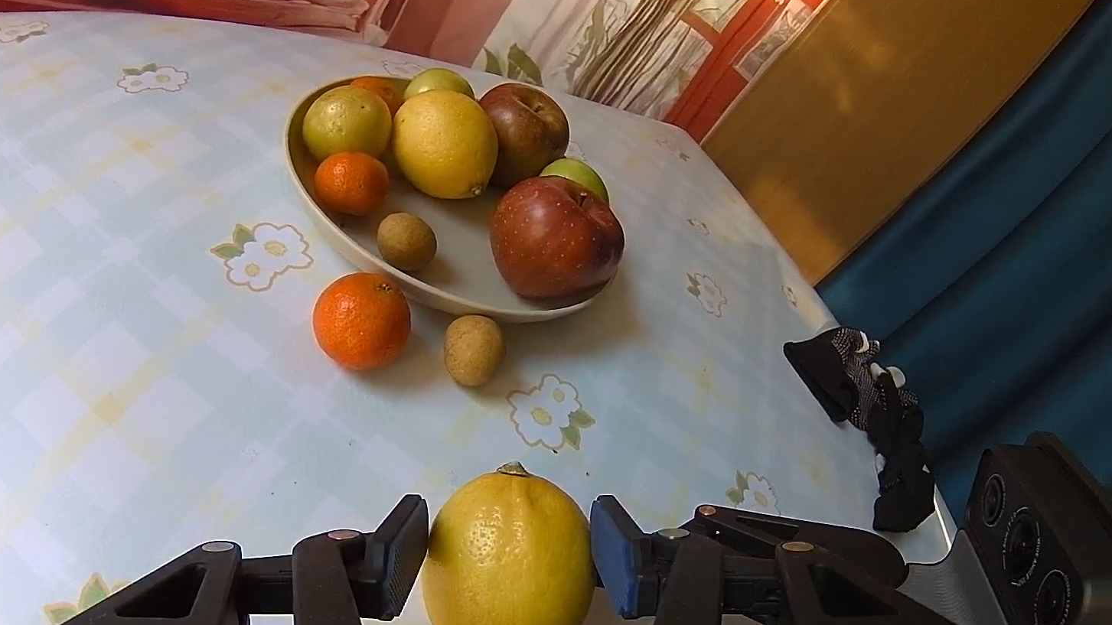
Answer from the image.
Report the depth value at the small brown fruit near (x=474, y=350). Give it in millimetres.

About 231 millimetres.

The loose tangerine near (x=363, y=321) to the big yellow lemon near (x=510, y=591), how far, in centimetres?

About 11.4 centimetres.

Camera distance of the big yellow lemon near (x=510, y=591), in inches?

About 5.3 inches.

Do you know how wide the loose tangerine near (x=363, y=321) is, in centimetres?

About 3.8 centimetres.

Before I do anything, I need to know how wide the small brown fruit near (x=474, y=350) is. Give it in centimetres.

About 2.6 centimetres.

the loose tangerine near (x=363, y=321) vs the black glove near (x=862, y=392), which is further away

The black glove.

